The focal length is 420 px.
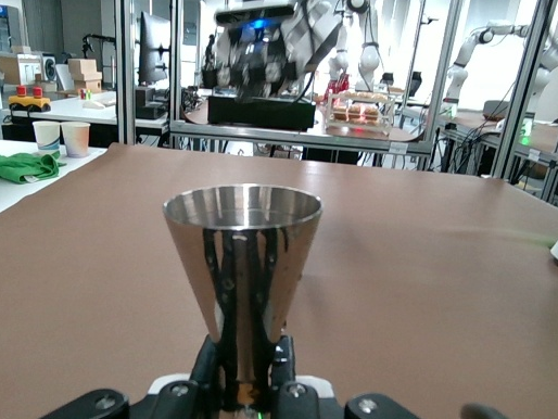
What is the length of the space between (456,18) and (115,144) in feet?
4.879

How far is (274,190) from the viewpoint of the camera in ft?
0.473

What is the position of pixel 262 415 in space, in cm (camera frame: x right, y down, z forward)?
(-0.5, 6.5, 13.2)

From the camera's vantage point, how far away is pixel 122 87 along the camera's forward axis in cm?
118.1

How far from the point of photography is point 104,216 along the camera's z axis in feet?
2.401

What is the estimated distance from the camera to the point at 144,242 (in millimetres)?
645

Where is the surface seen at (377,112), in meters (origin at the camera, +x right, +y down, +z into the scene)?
(0.493, -0.488, 2.124)

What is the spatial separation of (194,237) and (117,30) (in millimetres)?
1203

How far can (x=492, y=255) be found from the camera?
726 mm

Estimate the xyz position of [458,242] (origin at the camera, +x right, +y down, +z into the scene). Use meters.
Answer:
(0.330, 0.061, 0.774)

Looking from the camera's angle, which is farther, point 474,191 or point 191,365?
point 474,191

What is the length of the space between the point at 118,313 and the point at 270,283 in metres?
0.404

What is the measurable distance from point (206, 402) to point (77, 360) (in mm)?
319

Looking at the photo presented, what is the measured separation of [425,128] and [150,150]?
1276 millimetres

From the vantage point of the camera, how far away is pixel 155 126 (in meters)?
1.815

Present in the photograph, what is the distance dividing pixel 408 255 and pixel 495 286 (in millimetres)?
136

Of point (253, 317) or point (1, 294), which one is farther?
point (1, 294)

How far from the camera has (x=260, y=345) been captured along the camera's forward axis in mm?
124

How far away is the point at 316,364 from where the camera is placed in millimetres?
415

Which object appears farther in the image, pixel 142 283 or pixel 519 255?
pixel 519 255

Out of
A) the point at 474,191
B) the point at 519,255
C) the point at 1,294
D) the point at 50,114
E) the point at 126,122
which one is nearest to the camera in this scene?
the point at 1,294

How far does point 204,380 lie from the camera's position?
0.419 feet

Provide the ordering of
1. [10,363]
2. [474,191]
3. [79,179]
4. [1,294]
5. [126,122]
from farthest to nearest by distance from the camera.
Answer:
[126,122] → [474,191] → [79,179] → [1,294] → [10,363]
